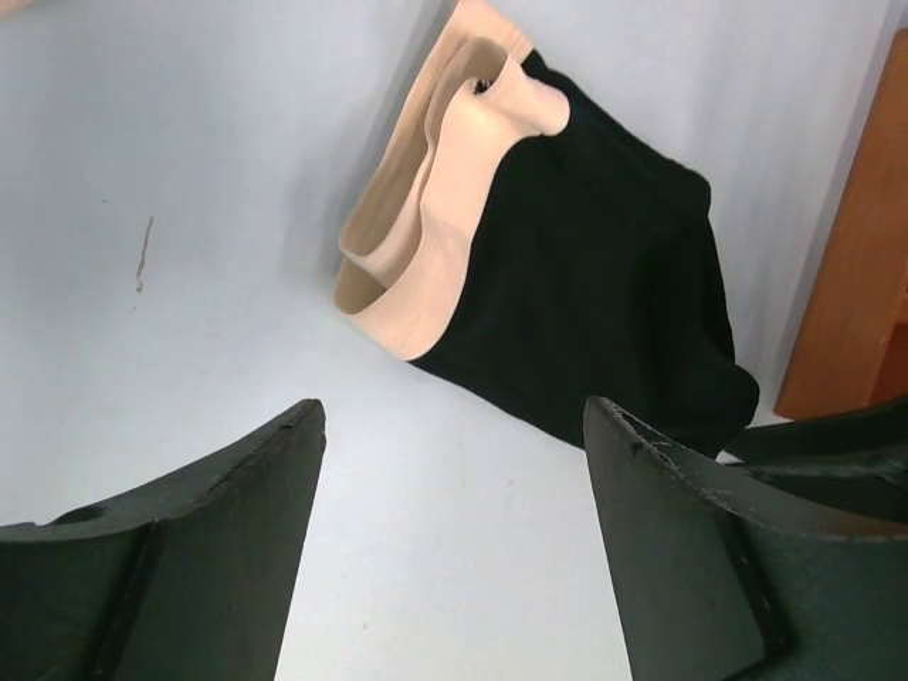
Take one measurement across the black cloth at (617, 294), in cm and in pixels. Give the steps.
Real size: about 14.5 cm
Edge pixels: (564, 439), (667, 159)
Apparent size = sqrt((667 - 564)^2 + (439 - 159)^2) = 298 px
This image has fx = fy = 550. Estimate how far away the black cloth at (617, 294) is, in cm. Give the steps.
Depth = focal length * real size / apparent size = 550 * 14.5 / 298 = 26.8 cm
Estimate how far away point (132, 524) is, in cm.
6.6
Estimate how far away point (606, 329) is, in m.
0.272
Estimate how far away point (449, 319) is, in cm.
21.7
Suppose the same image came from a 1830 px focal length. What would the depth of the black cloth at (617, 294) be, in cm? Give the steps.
Depth = focal length * real size / apparent size = 1830 * 14.5 / 298 = 89.0 cm
